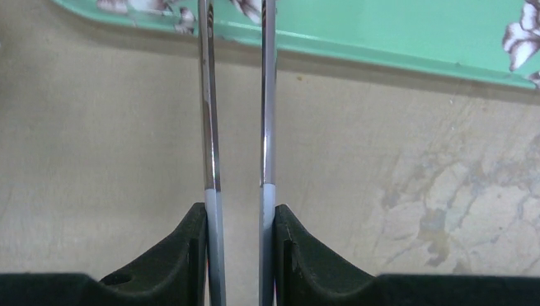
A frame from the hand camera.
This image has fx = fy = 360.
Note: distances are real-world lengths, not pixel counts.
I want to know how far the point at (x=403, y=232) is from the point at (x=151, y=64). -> 208 mm
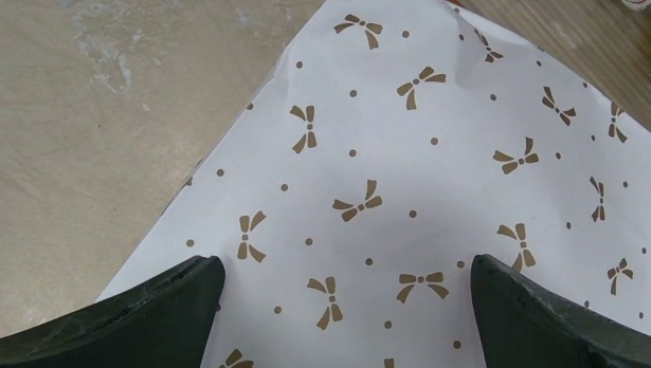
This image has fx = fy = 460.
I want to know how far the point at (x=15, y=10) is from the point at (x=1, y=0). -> 8 mm
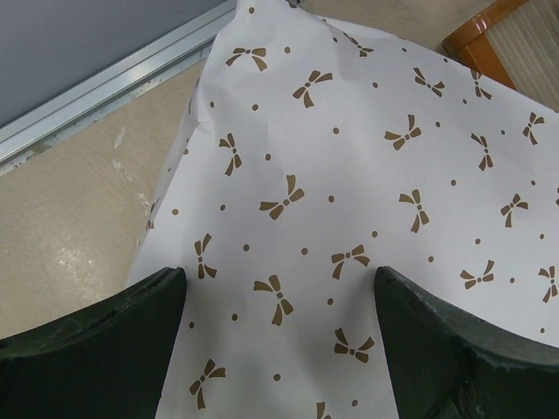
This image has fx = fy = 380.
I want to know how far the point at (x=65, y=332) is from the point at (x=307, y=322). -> 83 mm
